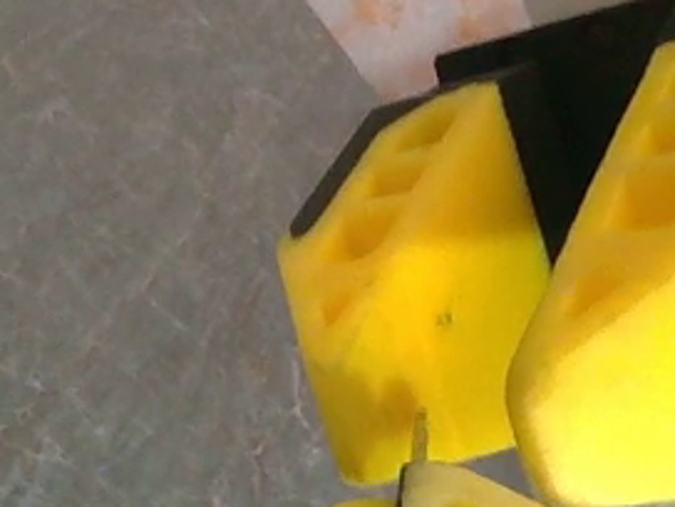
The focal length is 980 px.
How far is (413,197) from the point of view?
13.5 centimetres

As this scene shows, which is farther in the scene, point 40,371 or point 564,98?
point 40,371

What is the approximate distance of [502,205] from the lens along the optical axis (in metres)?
0.146

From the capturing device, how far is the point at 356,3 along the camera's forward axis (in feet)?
2.690

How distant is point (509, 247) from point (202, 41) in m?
0.513

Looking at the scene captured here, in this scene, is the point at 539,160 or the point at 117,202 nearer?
the point at 539,160

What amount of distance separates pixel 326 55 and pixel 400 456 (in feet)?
2.174

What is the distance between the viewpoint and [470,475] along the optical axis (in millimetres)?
91

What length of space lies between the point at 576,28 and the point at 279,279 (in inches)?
15.56

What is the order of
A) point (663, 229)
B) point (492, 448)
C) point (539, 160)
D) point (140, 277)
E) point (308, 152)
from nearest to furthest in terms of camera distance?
point (663, 229), point (492, 448), point (539, 160), point (140, 277), point (308, 152)

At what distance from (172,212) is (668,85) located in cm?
40.5

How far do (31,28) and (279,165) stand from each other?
6.87 inches

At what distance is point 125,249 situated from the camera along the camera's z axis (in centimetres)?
46.5

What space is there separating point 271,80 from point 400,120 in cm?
52.4

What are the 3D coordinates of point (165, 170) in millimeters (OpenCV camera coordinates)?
(-91, -45, 523)

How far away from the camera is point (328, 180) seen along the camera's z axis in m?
0.152

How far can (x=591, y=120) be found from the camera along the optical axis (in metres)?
0.161

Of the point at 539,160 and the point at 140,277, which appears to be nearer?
the point at 539,160

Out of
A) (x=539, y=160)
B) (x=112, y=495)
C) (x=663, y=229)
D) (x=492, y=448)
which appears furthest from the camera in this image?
(x=112, y=495)

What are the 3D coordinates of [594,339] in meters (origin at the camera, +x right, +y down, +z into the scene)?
(0.024, 0.008, 0.093)

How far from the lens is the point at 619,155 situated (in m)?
0.113

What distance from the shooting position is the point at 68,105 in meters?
0.491

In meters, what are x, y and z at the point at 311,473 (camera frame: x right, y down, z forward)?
(-0.012, 0.103, 0.477)
